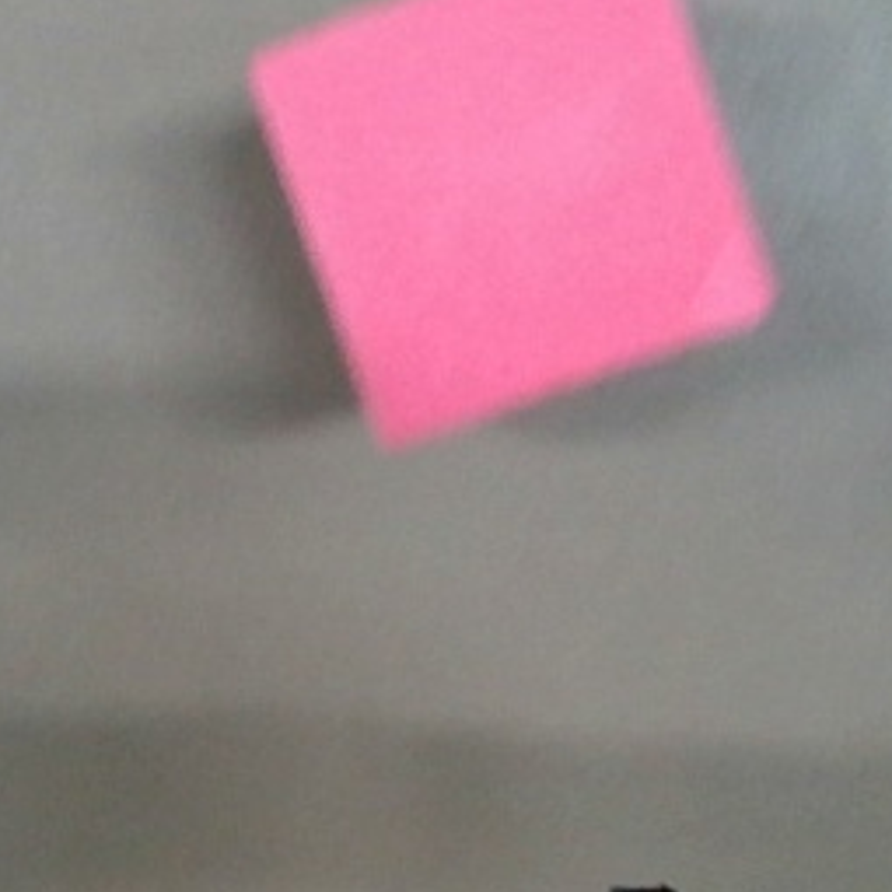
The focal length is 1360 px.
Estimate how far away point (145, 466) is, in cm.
26.2
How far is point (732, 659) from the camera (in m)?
0.256
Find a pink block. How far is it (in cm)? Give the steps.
Pixel: (498, 148)
Opposite edges: (309, 250), (716, 109)
Size in the image = √((716 - 309)² + (250 - 109)²) = 431 px
Actual size ≈ 6.0 cm
Depth = focal length × actual size / size in the image = 1360 × 6.0 / 431 = 18.9 cm
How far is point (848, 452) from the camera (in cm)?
25.0
